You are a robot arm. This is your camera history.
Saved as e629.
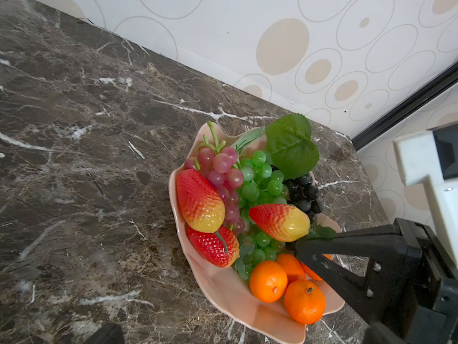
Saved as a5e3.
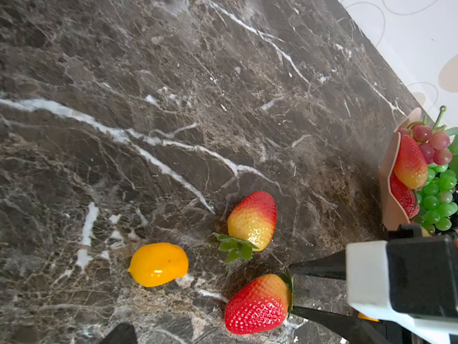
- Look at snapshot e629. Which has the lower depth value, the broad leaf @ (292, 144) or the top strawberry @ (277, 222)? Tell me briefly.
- the top strawberry
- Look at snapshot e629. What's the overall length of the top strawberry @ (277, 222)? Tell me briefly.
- It's about 0.050 metres long.
